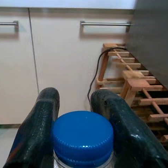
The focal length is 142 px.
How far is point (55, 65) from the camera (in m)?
0.66
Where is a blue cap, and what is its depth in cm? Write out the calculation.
Pixel: (82, 137)
Edge pixels: (52, 139), (113, 139)
Size in the image = 113 - 52 = 61 px
Real size ≈ 2.6 cm
Distance = focal length · real size / size in the image = 142 · 2.6 / 61 = 6.1 cm
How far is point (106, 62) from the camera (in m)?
0.63
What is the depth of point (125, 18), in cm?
53.7
